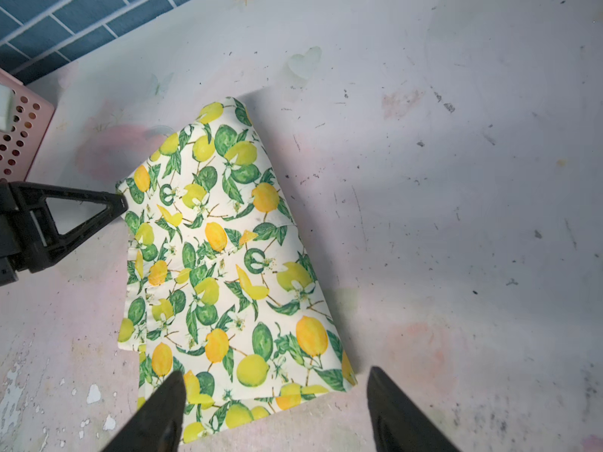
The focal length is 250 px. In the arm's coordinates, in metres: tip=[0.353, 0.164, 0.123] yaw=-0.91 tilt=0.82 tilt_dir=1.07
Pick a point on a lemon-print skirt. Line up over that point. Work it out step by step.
Lemon-print skirt: at (227, 317)
Spot straight below the gripper: (316, 352)
Offset right in the picture ~ -0.069 m
Offset up in the picture ~ 0.020 m
Picture right, in the arm's axes = (cos(yaw), sin(yaw)) = (cos(-0.91), sin(-0.91)) = (0.614, -0.790)
Picture up, in the arm's axes = (-sin(yaw), cos(yaw)) = (0.790, 0.614)
Move = offset right * picture right + offset up * picture up = -0.069 * (0.614, -0.790) + 0.020 * (0.790, 0.614) = (-0.027, 0.067) m
New position = tip + move = (0.353, 0.164) + (-0.027, 0.067) = (0.326, 0.231) m
Length of the move = sqrt((-0.027)**2 + 0.067**2) = 0.072 m
Lined up already (within 0.02 m)? 0.072 >= 0.02, so no
